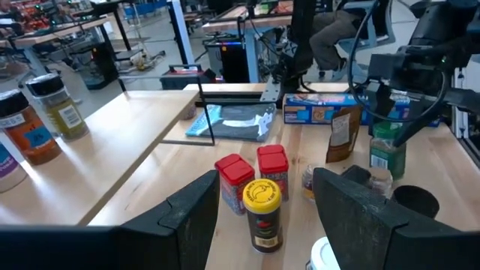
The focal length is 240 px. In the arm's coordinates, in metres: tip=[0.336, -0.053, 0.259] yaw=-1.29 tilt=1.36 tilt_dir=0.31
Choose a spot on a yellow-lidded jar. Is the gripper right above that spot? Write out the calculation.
Yellow-lidded jar: at (262, 214)
Where the gripper would land: below the image
Gap right in the image: about -0.002 m
Gap up in the image: about 0.121 m
Image right, in the arm's axes = (cos(yaw), sin(yaw)) = (cos(-1.29), sin(-1.29)) = (0.277, -0.961)
Image up, in the arm's axes = (-sin(yaw), cos(yaw)) = (0.961, 0.277)
Move = gap right * image right + gap up * image up = -0.002 * (0.277, -0.961) + 0.121 * (0.961, 0.277) = (0.116, 0.035) m
New position = tip + move = (0.336, -0.053) + (0.116, 0.035) = (0.452, -0.018) m
Length of the move = sqrt(0.116^2 + 0.035^2) = 0.121 m
Lined up (within 0.02 m)? 0.121 >= 0.02, so no
